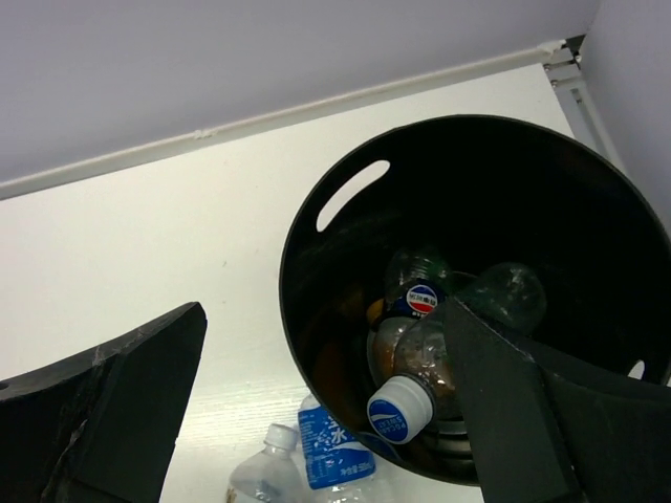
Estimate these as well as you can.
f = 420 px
lateral offset of the bin at (315, 304) from the gripper fingers? 1.0 centimetres to the left
How far in front of the tool tip does the bin at (315, 304) sit along the tool axis, ignoring sideways offset? roughly 7.3 centimetres
